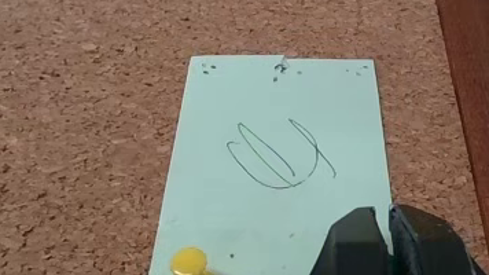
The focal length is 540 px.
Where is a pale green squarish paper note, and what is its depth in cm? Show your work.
Location: (260, 217)
Edge pixels: (166, 186), (389, 186)
Size in the image = 389 − 166 = 223 px
Physical size ≈ 5.0 cm
Distance from the camera = focal length × physical size / size in the image = 540 × 5.0 / 223 = 12.1 cm
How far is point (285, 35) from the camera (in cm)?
15.6
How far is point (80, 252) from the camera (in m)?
0.109
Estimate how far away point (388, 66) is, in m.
0.150
